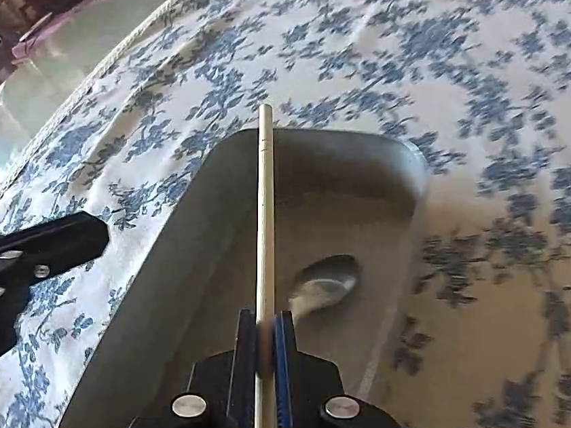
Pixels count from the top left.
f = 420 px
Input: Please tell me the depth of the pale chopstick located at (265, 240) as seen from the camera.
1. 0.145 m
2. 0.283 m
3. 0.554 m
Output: 1
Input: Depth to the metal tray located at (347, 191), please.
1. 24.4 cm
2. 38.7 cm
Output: 1
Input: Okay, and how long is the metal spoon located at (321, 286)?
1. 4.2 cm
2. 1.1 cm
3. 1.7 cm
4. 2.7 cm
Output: 1
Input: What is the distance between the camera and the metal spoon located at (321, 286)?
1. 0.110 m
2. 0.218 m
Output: 2
